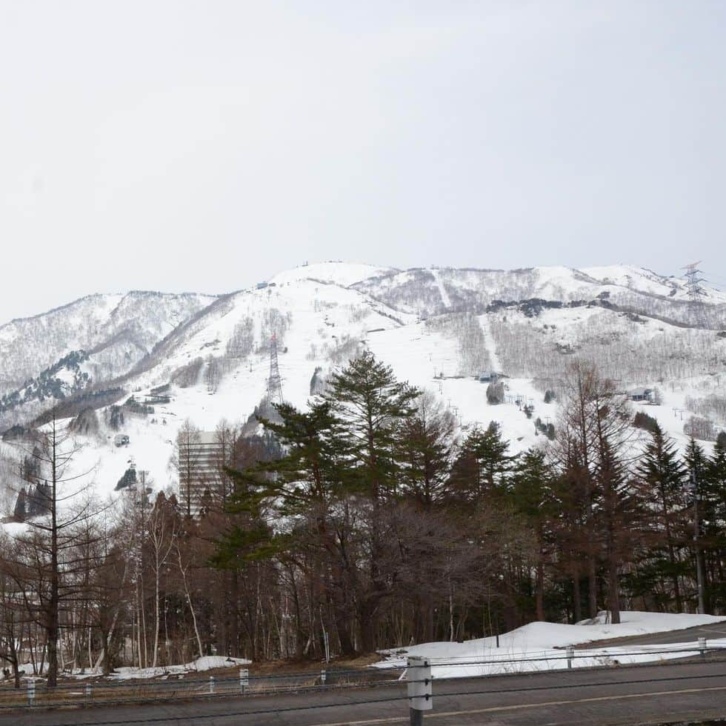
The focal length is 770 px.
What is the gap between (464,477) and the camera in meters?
42.8

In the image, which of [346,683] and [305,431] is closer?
[346,683]

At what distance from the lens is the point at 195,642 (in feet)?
208

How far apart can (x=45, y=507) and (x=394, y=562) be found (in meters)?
12.6

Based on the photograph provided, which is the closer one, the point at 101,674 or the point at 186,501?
the point at 101,674

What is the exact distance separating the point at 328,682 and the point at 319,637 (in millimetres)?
39518

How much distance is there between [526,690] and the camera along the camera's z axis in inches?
426

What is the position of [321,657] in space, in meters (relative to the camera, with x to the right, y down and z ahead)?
(-1.90, 13.33, 34.95)

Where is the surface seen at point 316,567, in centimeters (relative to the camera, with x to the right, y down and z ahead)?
(-191, 845, 3182)

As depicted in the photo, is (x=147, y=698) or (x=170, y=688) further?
(x=170, y=688)

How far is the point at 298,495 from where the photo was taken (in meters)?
31.6

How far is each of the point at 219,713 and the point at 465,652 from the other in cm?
2053

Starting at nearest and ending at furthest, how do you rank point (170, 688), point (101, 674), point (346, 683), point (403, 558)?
point (346, 683) → point (170, 688) → point (403, 558) → point (101, 674)

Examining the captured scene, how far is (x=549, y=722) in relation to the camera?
8.80 meters

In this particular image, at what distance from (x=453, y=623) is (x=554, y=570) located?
12693mm

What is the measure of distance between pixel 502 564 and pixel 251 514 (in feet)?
47.7

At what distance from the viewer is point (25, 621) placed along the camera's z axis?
944 inches

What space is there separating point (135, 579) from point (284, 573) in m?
10.3

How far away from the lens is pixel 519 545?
37.5m

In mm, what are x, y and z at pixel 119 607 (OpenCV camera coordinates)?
(-14651, 14722, 46374)

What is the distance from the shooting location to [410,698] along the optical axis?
7.37 m

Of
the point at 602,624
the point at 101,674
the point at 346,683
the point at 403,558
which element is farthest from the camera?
the point at 101,674

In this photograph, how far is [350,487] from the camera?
31763 millimetres
